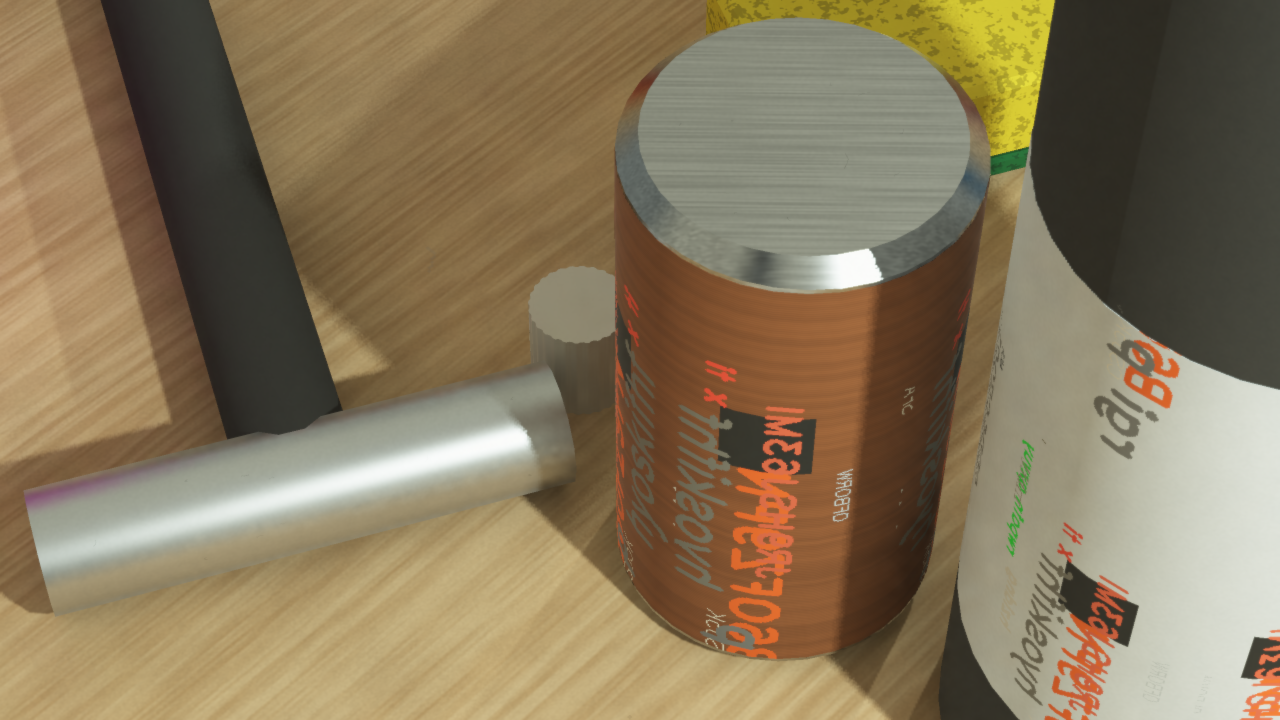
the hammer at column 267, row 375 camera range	0.545 metres
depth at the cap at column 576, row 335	0.554 metres
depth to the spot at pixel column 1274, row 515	0.399 metres
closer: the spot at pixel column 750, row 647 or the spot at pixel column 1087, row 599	the spot at pixel column 1087, row 599
